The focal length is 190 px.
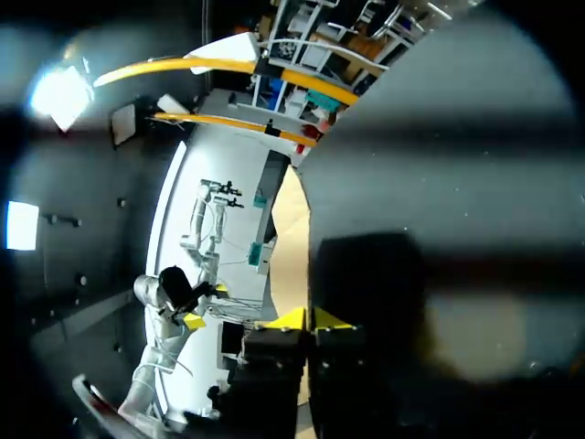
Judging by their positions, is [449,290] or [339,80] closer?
[449,290]

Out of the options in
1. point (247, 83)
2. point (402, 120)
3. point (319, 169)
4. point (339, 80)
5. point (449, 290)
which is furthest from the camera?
point (247, 83)

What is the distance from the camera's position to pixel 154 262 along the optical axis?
7.905 feet

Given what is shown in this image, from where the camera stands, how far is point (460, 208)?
3.89 inches

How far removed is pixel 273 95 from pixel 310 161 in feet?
9.745

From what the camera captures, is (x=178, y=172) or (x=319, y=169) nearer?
(x=319, y=169)

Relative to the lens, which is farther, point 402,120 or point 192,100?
point 192,100

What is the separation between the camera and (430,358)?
3.43 inches

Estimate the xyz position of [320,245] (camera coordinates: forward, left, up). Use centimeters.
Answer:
(32.6, -2.5, -1.8)

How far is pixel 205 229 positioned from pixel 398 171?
285.1 cm

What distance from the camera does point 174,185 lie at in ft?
9.022

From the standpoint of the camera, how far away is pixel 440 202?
0.385 ft

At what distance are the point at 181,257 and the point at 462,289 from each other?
346.9 centimetres

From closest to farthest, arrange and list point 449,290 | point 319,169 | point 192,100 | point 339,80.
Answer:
point 449,290, point 319,169, point 339,80, point 192,100

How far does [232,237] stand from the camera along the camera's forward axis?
116.11 inches

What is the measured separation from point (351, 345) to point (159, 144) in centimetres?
389.4

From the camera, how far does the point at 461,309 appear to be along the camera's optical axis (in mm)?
82

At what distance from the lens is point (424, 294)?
0.372ft

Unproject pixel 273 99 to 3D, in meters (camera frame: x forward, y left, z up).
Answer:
(2.644, 0.548, 2.312)

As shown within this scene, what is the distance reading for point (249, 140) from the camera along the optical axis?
10.363 feet

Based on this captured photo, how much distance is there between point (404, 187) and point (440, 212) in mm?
52

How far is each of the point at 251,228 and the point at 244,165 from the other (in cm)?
115.5

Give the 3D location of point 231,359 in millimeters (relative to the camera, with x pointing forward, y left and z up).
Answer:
(2551, 1248, -2103)
